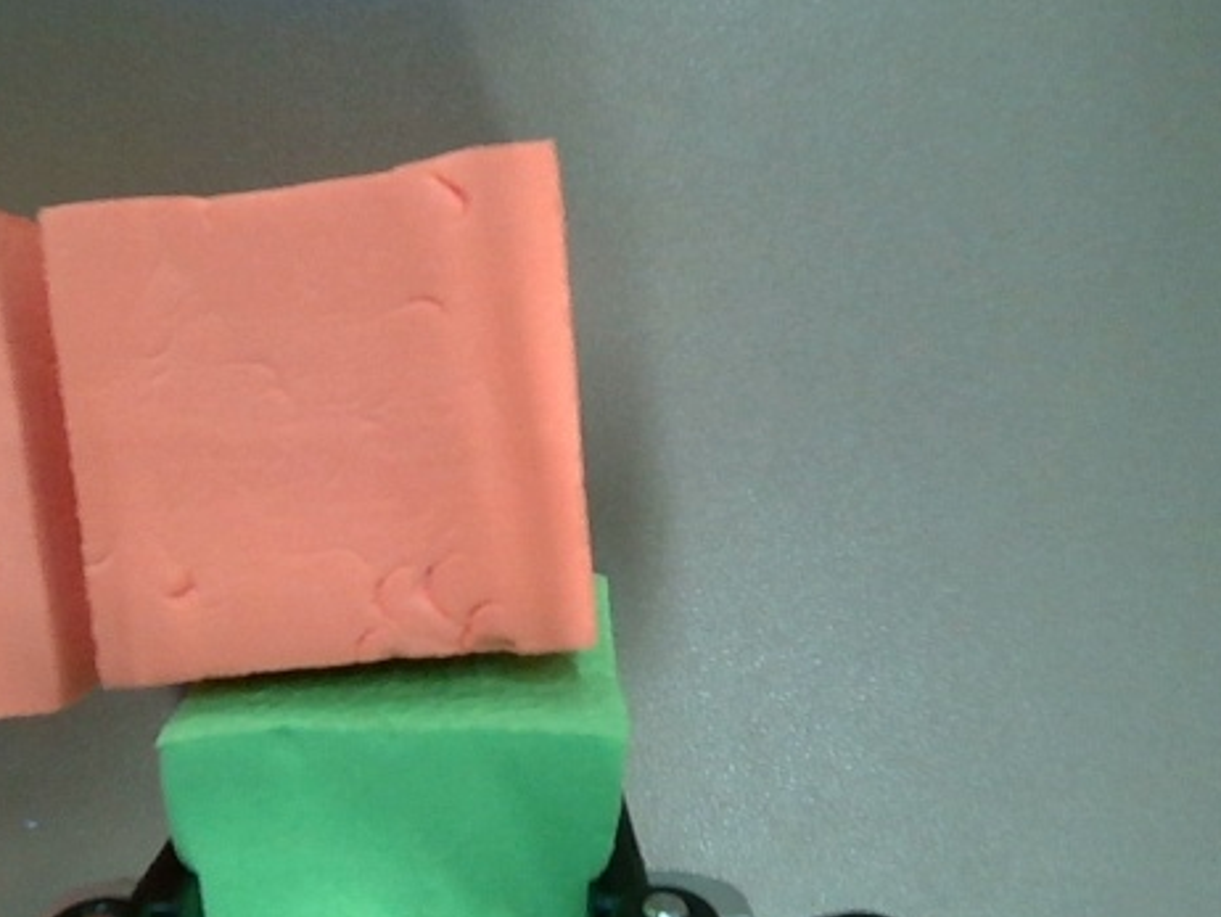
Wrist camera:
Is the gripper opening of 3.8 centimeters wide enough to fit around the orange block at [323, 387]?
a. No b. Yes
a
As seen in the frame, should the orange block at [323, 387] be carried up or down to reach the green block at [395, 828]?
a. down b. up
a
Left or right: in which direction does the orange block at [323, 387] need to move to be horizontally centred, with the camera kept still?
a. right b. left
a
